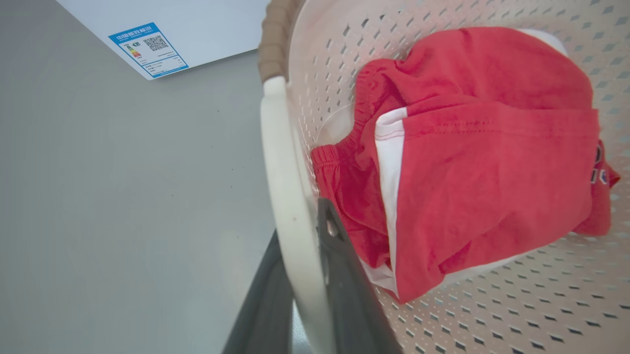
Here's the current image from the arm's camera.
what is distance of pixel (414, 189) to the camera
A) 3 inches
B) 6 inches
B
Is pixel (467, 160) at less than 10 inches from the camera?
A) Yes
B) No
A
